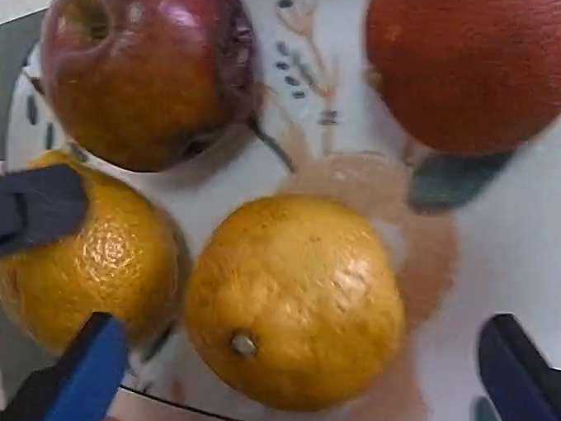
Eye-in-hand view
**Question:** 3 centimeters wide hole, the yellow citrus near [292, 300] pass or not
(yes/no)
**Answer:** No

